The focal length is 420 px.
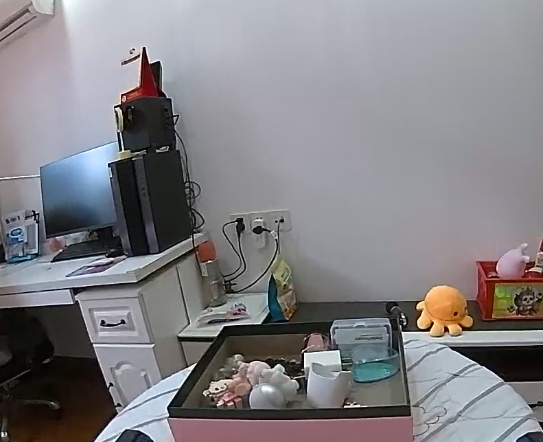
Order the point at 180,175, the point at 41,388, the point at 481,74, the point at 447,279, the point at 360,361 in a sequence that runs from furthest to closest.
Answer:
the point at 41,388
the point at 180,175
the point at 447,279
the point at 481,74
the point at 360,361

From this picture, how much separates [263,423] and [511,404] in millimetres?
306

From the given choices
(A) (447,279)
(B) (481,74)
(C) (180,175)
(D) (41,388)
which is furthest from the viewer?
(D) (41,388)

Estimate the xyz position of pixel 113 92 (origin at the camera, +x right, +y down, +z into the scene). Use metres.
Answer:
(-0.752, -0.636, 1.863)

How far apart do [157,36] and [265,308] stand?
1.30 m

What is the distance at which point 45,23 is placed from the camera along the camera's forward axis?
1952 millimetres

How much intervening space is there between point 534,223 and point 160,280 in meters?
1.42

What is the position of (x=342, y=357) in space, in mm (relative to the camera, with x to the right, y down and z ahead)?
(101, 197, 583)

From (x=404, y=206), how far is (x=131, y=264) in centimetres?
102.8

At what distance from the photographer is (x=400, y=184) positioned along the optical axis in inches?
61.24

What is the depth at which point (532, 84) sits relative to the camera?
133.6 centimetres

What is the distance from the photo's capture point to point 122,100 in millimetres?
1563

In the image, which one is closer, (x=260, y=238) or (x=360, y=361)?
(x=360, y=361)

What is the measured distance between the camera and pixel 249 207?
175.3 cm

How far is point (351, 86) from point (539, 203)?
843 mm

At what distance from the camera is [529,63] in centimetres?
132.6

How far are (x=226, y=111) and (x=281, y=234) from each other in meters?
0.56

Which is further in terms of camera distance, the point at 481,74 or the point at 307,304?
the point at 307,304

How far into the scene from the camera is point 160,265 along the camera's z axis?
147.2 centimetres

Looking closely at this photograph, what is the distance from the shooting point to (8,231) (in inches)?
86.43

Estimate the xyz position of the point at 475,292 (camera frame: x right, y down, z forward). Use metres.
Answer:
(0.803, 0.260, 1.518)

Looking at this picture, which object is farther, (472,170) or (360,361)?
(472,170)

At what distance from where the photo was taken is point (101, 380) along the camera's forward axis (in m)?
2.08
